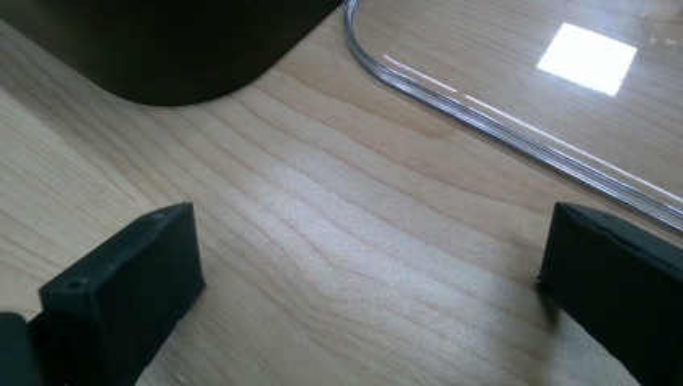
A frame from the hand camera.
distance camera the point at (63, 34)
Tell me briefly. Estimated at 105 millimeters.
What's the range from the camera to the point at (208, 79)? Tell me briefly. Maybe 117 millimeters.
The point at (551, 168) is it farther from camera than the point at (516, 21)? No
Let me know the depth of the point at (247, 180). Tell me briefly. It's roughly 110 millimeters from the lens.
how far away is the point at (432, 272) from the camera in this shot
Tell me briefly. The camera is 96 millimeters from the point at (432, 272).
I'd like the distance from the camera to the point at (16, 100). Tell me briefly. Approximately 126 millimeters.
